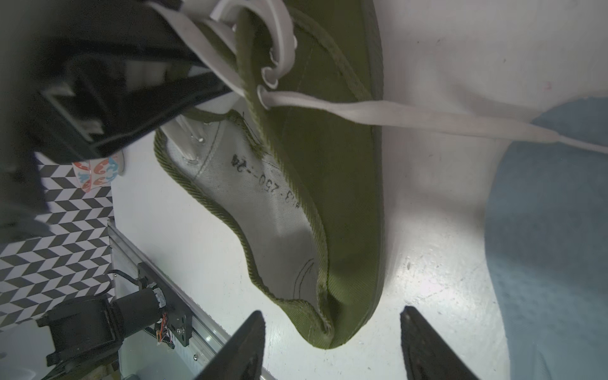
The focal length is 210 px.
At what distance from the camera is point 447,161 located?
127 mm

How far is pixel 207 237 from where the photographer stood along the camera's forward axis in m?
0.281

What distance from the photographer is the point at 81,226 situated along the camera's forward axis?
520 mm

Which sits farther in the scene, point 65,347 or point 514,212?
point 65,347

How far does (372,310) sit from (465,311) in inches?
2.18

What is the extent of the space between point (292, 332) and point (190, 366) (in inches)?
10.44

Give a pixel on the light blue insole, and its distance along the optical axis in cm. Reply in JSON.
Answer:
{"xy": [553, 231], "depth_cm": 10.5}

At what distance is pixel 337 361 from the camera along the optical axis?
19.1 centimetres

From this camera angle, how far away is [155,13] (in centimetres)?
7.8

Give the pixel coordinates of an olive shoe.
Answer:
(328, 197)

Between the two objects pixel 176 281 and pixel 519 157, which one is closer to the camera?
pixel 519 157

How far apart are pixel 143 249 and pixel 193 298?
0.590 ft

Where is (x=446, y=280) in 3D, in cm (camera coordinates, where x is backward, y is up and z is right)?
(-13.4, -5.0, 8.7)

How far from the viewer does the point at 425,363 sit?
0.072m

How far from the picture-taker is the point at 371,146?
0.133m

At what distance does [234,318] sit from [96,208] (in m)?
0.511

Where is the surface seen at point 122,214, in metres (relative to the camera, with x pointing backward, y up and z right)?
(-0.449, -0.038, -0.395)

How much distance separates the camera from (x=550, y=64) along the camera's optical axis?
10.1 centimetres

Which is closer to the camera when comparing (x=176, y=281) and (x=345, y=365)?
(x=345, y=365)
